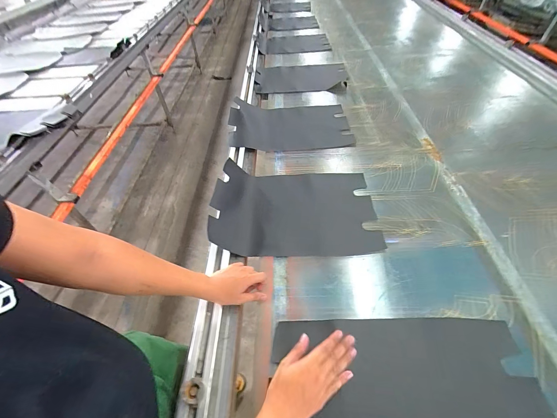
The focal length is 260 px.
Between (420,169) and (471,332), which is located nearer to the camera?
(471,332)

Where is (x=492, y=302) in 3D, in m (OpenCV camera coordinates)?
(0.460, 0.201, 0.556)

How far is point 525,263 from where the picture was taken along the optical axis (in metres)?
0.615

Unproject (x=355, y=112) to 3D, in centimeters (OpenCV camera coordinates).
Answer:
(31.3, -39.0, 104.7)

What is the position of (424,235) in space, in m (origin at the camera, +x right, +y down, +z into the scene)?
(0.390, 0.070, 0.690)

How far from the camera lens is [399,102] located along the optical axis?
3.476 feet

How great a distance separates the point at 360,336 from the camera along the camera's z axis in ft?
1.785

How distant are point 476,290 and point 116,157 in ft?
7.383

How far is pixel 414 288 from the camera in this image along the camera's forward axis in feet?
1.971

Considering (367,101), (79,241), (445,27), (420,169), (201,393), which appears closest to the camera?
(79,241)

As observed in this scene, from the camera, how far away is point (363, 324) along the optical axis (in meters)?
0.555

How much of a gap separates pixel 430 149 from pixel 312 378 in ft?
2.621

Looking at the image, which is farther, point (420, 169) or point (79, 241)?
point (420, 169)

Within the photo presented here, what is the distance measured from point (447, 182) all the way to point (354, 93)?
22.85 inches

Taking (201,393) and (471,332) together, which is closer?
(201,393)

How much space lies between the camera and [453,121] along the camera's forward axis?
3.306 ft

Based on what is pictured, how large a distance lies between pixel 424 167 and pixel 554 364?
0.552 meters

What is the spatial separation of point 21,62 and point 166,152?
0.912 meters

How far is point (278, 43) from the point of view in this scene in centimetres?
177.3

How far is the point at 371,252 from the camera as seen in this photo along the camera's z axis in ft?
2.264

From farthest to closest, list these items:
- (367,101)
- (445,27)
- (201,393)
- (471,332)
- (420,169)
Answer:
(445,27)
(367,101)
(420,169)
(471,332)
(201,393)

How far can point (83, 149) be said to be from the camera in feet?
6.582

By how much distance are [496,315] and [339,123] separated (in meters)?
0.769
